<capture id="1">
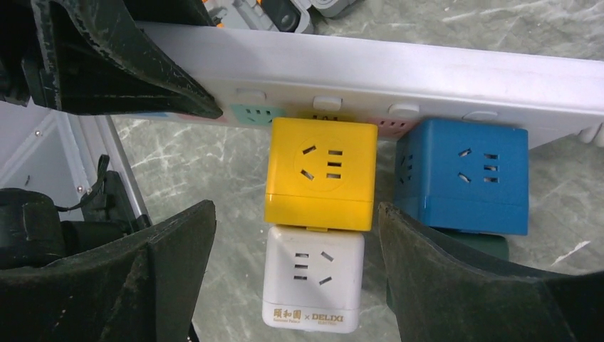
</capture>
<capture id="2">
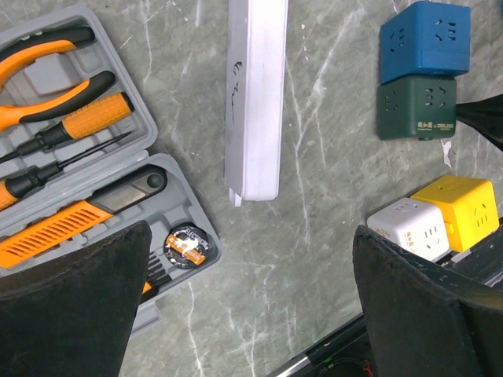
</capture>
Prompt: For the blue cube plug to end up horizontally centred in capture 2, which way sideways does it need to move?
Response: Left

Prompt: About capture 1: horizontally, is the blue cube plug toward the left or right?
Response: Right

